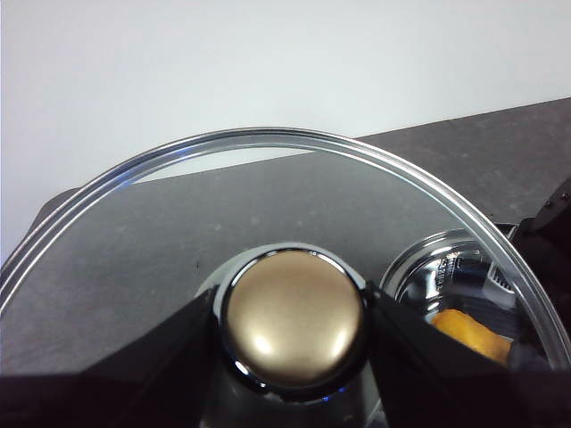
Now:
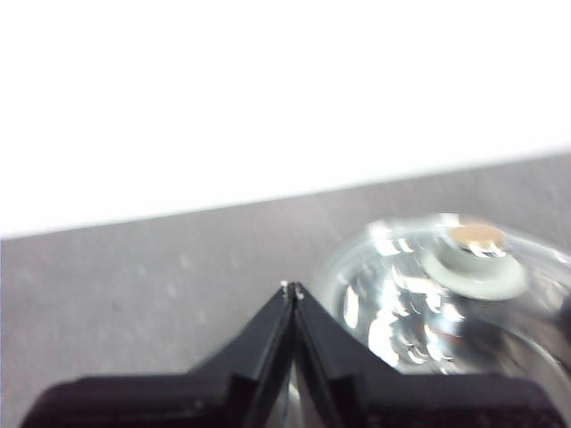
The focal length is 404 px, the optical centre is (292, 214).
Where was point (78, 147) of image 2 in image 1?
[158, 115]
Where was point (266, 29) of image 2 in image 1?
out of view
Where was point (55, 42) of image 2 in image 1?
[128, 15]
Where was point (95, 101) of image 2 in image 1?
[170, 70]
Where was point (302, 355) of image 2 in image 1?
on the gripper
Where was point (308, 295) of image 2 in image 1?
on the gripper
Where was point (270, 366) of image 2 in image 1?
on the gripper
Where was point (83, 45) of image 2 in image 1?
[154, 16]
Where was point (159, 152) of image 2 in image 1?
[230, 115]
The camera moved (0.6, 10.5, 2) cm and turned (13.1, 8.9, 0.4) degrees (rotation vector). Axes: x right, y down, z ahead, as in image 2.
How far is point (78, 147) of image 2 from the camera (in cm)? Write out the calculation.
Match in image 1: (158, 115)
Lens distortion: small
Corrected for the turn = (158, 115) rotated by (-13.1, -8.9, -0.4) degrees = (89, 207)
Shift in y = 207 - 147 = 60 px
Pixels from centre = 207 - 214 = -7 px
Depth = (focal length · move down - pixels from centre · move ahead) / shift = (404 · 10.5 - (-7) · 2) / 60 = (4242 - (-14)) / 60 = 4256 / 60 = 70.9 cm
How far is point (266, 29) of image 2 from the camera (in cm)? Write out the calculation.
Match in image 1: out of view, so can't triangulate
Depth by eye ≈ 71.5 cm
